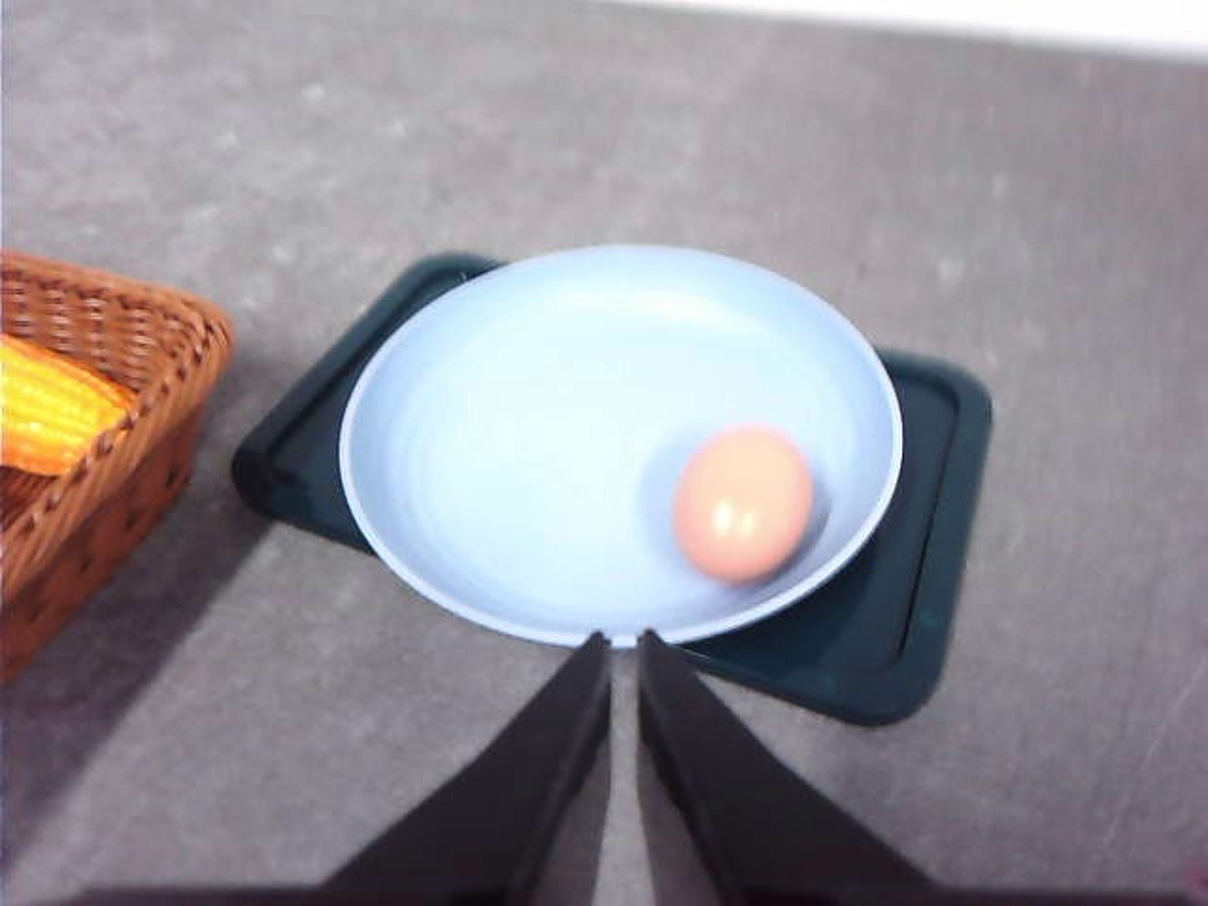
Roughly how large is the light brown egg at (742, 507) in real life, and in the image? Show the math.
Real size ≈ 5.2 cm
Edges: (724, 580), (762, 428)
Size in pixels = √((762 − 724)² + (580 − 428)²) = 157 px
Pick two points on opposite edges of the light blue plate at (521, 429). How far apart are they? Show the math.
Real size ≈ 19.4 cm
Edges: (340, 446), (901, 446)
Size in pixels = 901 − 340 = 561 px
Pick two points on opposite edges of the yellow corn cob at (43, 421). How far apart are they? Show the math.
Real size ≈ 4.1 cm
Edges: (23, 469), (69, 361)
Size in pixels = √((69 − 23)² + (469 − 361)²) = 117 px
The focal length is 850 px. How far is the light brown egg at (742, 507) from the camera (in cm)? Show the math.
Depth = focal length × real size ÷ size in pixels = 850 × 5.2 ÷ 157 = 28.2 cm
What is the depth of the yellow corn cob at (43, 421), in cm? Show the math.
Depth = focal length × real size ÷ size in pixels = 850 × 4.1 ÷ 117 = 29.8 cm
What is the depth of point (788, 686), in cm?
26.0
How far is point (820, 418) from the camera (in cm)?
32.5
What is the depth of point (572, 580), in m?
0.29
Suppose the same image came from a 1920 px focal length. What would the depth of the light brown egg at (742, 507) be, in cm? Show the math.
Depth = focal length × real size ÷ size in pixels = 1920 × 5.2 ÷ 157 = 63.6 cm
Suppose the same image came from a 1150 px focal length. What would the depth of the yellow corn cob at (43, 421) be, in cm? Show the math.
Depth = focal length × real size ÷ size in pixels = 1150 × 4.1 ÷ 117 = 40.3 cm
